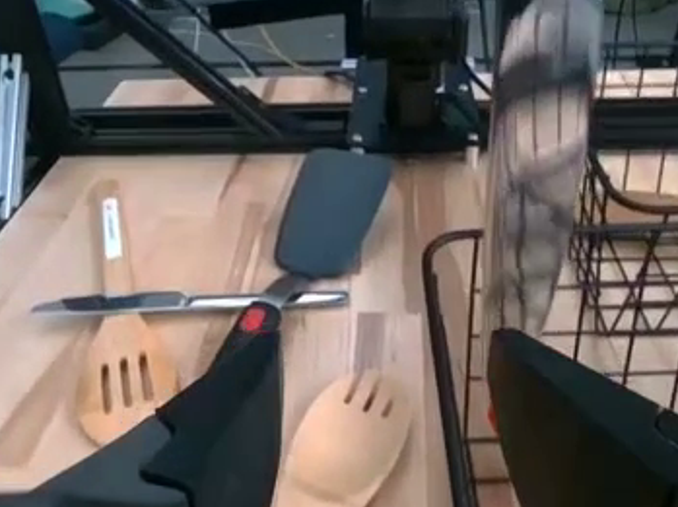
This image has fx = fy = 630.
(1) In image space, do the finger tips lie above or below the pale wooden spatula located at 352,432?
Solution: The finger tips appear above the pale wooden spatula located at 352,432 in the photo.
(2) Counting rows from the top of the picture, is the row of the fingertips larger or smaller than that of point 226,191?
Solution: The row number is larger for the fingertips.
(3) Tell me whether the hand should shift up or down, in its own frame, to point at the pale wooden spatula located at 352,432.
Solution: Shift down.
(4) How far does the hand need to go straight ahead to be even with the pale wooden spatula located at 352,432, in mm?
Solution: Around 195 millimetres to go.
